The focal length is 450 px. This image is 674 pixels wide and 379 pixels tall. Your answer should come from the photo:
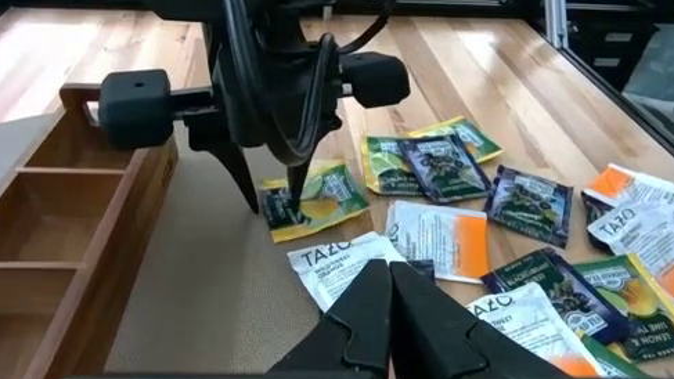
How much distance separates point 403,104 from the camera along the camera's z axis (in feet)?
1.548

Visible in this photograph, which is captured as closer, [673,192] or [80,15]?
[673,192]

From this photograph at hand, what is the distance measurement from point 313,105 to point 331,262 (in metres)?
0.109

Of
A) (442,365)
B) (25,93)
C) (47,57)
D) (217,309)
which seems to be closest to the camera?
(442,365)

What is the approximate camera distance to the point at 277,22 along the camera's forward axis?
252 mm

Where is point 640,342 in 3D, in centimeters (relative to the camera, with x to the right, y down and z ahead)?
(18.3, 9.2, 25.7)

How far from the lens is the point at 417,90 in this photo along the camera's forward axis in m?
0.498

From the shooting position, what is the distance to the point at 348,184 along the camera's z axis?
1.202 ft

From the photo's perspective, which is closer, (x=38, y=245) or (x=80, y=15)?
(x=38, y=245)

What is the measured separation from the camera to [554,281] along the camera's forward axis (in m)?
0.287

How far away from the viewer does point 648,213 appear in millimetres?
344

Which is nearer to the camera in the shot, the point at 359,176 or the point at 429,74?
the point at 359,176

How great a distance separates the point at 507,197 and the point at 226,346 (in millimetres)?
240

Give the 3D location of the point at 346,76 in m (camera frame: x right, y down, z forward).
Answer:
(0.007, -0.073, 0.294)

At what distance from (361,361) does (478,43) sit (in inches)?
24.44

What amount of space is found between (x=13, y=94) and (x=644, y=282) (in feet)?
1.851

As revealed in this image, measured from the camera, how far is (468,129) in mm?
434

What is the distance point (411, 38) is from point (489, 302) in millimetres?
432

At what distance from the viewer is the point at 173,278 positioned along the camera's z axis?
0.943 ft

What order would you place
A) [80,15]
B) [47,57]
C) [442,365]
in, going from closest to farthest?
[442,365]
[47,57]
[80,15]

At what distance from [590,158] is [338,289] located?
291 millimetres

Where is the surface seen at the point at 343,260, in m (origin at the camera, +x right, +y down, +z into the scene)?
(0.005, 0.047, 0.294)

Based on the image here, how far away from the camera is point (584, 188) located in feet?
1.240
